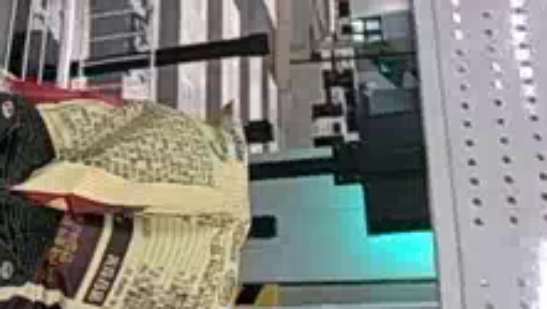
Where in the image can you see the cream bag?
[167, 226]

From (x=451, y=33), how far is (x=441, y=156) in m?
0.118

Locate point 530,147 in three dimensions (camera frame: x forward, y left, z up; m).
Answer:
(0.445, -0.206, 0.005)

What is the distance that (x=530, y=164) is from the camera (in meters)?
0.440

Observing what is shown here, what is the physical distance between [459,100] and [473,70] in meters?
0.031

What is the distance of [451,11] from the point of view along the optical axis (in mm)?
502

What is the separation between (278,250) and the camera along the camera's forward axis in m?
2.144

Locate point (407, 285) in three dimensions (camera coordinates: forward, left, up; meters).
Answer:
(1.972, -0.487, -0.484)

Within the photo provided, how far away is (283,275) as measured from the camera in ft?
6.910

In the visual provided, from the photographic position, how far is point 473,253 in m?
0.423

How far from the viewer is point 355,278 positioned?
2.037m

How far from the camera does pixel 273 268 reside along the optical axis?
2.123 metres

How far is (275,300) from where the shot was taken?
81.14 inches
